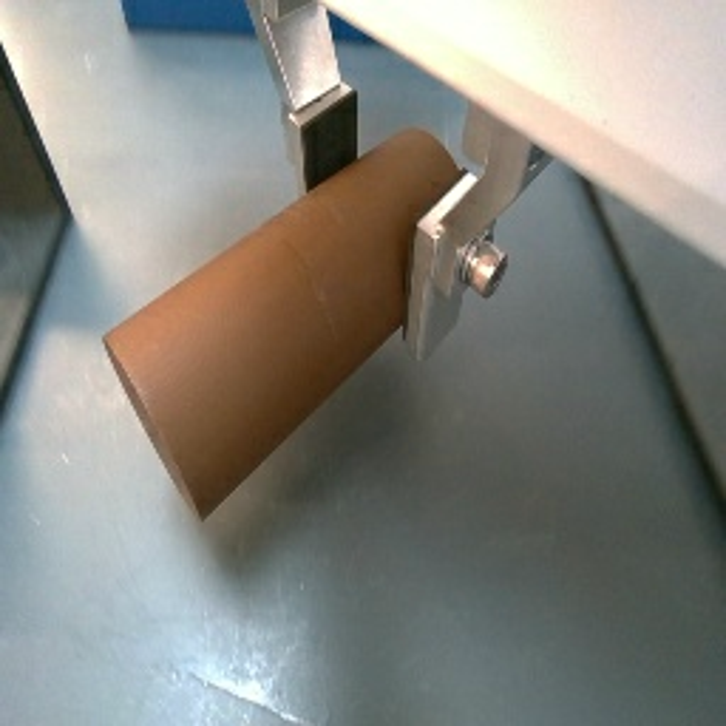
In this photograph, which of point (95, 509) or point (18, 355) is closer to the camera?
point (95, 509)

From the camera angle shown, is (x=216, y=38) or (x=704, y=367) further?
(x=216, y=38)

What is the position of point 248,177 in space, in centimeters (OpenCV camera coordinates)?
(-5.3, -6.9, 21.8)

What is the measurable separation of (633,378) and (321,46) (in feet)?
0.50

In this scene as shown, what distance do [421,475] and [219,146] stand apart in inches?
6.46

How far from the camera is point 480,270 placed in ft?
0.35

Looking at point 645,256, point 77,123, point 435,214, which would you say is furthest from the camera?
point 77,123

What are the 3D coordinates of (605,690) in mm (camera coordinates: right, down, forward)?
(73, 71, 127)

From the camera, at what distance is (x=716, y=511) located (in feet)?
0.51

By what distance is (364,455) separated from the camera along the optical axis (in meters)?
0.16

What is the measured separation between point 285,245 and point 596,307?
0.487ft

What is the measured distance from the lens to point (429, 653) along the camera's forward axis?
128mm

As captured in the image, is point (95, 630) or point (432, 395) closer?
point (95, 630)

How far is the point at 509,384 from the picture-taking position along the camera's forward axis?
0.17 meters

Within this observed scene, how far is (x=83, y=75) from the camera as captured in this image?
0.814 feet

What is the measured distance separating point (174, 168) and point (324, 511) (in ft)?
0.50

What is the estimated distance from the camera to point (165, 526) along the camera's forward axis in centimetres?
13.9

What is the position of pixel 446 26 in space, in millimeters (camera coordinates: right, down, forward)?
(13, -37, 64)

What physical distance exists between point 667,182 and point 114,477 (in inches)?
6.13

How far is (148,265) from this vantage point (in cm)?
18.8

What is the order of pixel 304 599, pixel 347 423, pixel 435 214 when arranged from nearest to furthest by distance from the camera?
1. pixel 435 214
2. pixel 304 599
3. pixel 347 423

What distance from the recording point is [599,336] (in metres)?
0.19

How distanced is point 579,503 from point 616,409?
0.124ft
